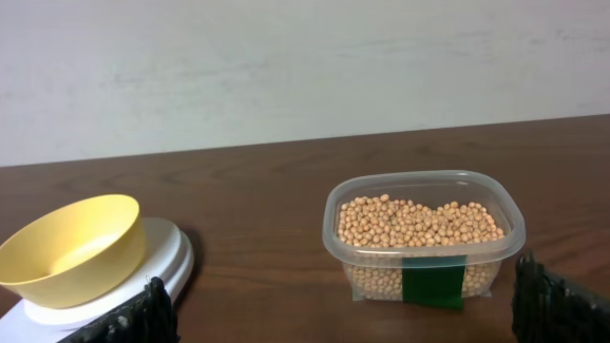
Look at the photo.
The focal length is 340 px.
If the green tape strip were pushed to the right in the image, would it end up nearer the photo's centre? no
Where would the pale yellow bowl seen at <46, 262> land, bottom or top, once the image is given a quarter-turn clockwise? top
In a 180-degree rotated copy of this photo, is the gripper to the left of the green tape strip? no
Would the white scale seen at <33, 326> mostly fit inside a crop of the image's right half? no
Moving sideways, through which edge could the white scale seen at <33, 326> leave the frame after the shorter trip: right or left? left
